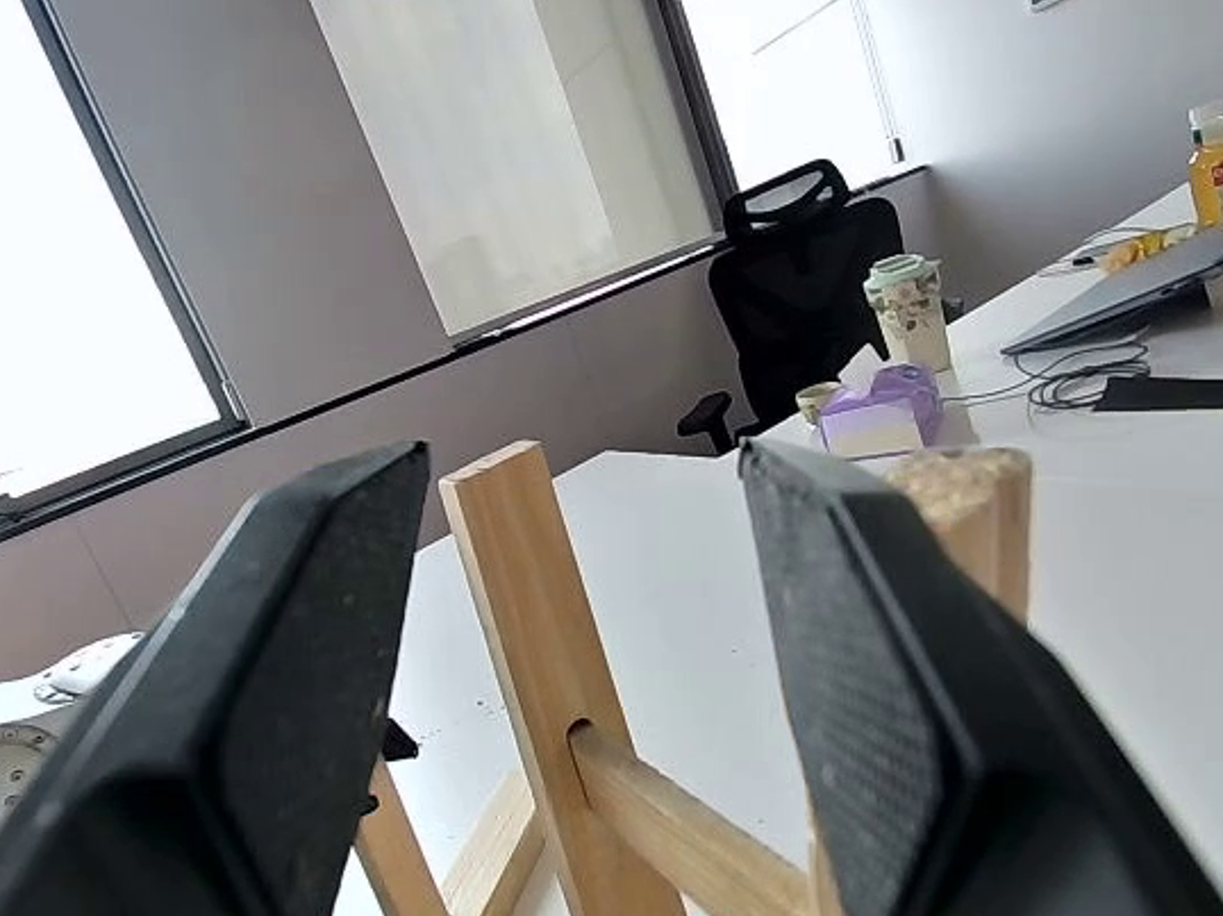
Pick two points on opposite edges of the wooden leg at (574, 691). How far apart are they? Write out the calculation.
Real size ≈ 3.5 cm
Edge pixels: (512, 711), (612, 680)
Apparent size = √((612 − 512)² + (711 − 680)²) = 105 px
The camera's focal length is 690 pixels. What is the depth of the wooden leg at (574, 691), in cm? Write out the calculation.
Depth = focal length × real size / apparent size = 690 × 3.5 / 105 = 23.0 cm
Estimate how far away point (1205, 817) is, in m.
0.27
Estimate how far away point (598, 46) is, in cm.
194.2
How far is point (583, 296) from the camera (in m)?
1.80
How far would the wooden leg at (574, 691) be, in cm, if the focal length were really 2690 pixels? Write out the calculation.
Depth = focal length × real size / apparent size = 2690 × 3.5 / 105 = 89.7 cm
